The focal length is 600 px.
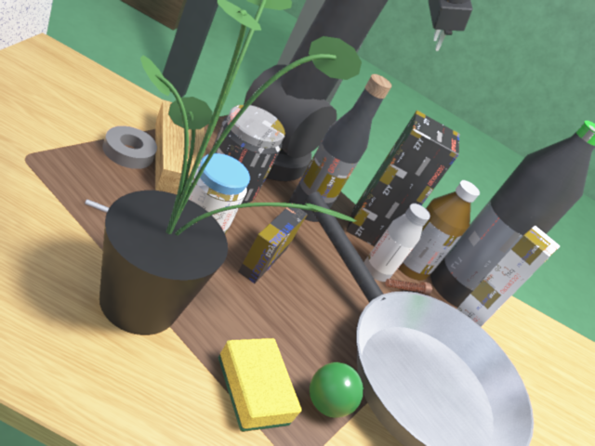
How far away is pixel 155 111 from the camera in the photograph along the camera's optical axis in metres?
0.933

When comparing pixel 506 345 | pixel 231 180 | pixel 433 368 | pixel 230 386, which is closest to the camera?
pixel 230 386

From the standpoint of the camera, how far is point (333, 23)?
81.8cm

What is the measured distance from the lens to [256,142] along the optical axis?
0.777 meters

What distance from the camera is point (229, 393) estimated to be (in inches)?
24.06

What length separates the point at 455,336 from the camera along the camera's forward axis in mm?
808

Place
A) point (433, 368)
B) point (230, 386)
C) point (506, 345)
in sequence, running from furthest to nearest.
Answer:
point (506, 345) → point (433, 368) → point (230, 386)

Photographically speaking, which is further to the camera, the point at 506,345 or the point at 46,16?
the point at 46,16

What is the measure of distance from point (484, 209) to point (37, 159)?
597 mm

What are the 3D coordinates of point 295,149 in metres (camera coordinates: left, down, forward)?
(0.004, -0.111, 0.902)

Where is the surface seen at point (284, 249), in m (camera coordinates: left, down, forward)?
(0.017, 0.035, 0.801)

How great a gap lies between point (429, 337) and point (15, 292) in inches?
20.20

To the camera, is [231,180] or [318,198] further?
[318,198]

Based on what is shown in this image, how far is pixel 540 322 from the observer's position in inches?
37.75

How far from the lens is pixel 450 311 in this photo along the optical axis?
0.807 metres

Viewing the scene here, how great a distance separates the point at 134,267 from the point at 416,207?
16.32 inches

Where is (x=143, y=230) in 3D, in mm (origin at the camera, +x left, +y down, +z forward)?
(147, 8, 572)

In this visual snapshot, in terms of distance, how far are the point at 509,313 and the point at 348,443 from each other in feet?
1.403

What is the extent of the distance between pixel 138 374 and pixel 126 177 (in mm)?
301

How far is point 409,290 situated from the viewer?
873mm

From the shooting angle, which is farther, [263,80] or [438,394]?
[263,80]

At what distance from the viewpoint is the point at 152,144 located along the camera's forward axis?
83.4cm

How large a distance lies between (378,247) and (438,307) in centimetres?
11.4
